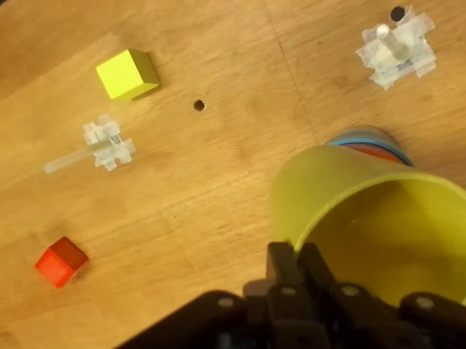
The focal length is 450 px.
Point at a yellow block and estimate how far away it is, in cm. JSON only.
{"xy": [128, 75], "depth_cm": 35.3}
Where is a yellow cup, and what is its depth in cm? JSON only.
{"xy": [393, 222], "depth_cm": 21.5}
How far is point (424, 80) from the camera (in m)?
0.313
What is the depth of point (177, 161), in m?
0.404
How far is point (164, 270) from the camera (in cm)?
45.9
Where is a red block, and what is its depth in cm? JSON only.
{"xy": [63, 259], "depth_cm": 46.4}
